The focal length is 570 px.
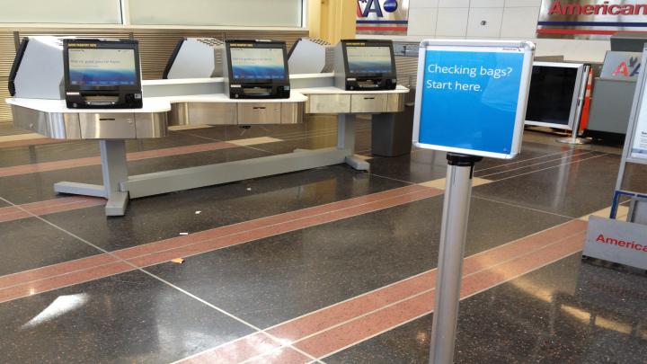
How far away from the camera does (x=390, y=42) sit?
6.12m

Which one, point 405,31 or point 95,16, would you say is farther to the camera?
point 405,31

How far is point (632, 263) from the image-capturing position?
3.73 meters

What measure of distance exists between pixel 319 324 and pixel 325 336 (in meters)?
0.12

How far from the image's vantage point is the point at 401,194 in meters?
5.37

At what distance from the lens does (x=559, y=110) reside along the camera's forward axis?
28.8ft

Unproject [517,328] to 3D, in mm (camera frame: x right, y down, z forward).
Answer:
(1002, 758, 2945)

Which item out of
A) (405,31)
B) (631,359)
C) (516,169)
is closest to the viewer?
(631,359)

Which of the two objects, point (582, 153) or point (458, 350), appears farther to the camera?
point (582, 153)

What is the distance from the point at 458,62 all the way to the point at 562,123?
7.67 meters

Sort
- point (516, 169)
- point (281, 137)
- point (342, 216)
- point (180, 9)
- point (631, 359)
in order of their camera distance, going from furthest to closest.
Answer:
point (180, 9) > point (281, 137) > point (516, 169) > point (342, 216) > point (631, 359)

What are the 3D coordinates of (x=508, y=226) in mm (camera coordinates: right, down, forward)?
(1473, 351, 4539)

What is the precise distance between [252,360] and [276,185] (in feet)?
10.1

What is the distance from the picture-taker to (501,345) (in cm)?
278

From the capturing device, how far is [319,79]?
6.21 m

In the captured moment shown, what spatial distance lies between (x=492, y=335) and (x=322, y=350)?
2.89ft

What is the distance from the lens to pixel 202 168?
5453mm

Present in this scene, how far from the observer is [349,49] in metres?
6.00

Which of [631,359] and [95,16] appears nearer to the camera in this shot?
[631,359]

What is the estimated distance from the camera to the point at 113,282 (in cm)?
335

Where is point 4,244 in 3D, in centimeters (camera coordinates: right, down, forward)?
(-218, 42, 389)

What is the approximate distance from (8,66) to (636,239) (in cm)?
830

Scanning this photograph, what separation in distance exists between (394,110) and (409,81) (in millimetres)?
1384
